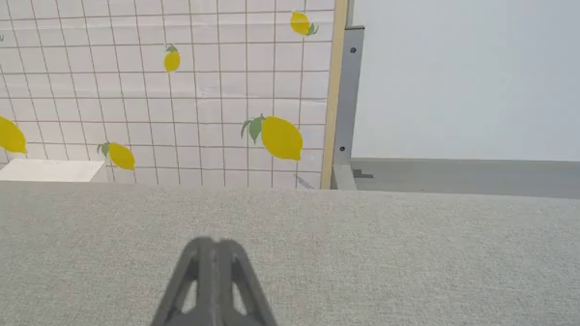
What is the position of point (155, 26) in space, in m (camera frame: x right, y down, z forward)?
(-0.240, -0.247, 0.861)

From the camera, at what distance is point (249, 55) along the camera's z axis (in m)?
0.884

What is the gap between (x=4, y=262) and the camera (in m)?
0.320

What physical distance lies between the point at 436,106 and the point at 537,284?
0.817m

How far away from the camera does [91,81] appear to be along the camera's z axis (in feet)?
2.961

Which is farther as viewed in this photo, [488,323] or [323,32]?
[323,32]

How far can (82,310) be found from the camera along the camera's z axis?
0.282 m

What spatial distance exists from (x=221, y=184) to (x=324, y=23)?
0.359 m

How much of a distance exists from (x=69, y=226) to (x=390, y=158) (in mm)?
902

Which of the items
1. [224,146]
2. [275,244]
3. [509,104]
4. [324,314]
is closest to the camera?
[324,314]

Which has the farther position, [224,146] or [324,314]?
[224,146]

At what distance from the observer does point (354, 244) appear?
36.9 centimetres

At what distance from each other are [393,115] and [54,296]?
93.7 cm

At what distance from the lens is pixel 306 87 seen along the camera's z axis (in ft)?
2.983

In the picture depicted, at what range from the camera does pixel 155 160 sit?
97.8 cm

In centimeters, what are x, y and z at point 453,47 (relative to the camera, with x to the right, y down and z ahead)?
(32.3, -22.9, 106.0)

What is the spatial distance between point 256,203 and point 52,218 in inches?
7.05

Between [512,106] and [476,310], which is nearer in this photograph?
[476,310]

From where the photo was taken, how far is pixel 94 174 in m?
0.928

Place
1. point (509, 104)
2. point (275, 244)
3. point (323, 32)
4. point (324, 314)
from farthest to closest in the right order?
point (509, 104) > point (323, 32) > point (275, 244) > point (324, 314)

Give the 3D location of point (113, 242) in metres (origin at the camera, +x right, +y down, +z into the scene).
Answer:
(-0.135, 0.061, 0.353)

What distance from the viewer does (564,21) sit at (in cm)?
104.0

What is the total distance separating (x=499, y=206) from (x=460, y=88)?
0.703 m
